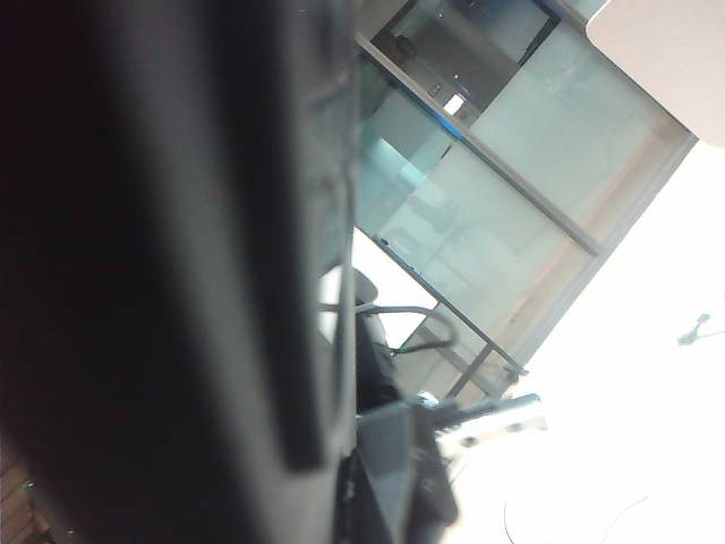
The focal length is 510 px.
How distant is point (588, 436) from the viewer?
66.3 cm

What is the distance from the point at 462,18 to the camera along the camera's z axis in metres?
2.858

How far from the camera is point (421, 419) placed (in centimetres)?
21.3

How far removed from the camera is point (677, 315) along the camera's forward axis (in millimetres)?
690

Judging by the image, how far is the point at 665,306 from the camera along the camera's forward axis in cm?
73.2

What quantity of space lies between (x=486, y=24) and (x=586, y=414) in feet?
8.705

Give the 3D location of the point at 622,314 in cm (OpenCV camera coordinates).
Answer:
(40.0, 7.0, 81.6)

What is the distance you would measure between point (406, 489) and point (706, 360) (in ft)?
1.746

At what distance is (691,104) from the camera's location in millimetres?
840

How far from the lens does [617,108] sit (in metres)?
2.567

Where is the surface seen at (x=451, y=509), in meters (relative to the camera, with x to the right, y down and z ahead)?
(0.035, 0.103, 0.222)

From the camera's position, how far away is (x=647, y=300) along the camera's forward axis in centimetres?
78.2

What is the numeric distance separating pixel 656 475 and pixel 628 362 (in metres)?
0.216

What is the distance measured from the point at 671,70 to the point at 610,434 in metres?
0.569

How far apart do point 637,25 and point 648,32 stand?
0.020 metres

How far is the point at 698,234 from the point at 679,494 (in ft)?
1.544

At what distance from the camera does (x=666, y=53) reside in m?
0.784

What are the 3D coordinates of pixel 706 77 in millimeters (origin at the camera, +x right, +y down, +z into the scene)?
(510, -291, 780)
